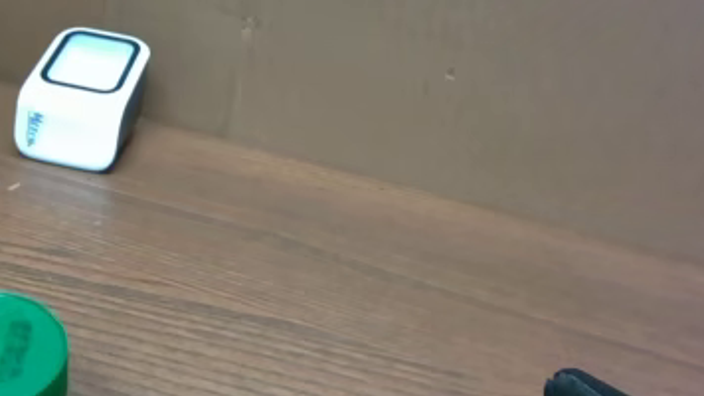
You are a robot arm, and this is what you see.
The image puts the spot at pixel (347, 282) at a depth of 47 cm.
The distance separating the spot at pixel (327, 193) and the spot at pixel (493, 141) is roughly 16 cm.
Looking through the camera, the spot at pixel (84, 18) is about 62 cm away.
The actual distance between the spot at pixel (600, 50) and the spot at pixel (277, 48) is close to 28 cm.
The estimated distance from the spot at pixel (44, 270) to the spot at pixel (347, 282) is 21 cm.
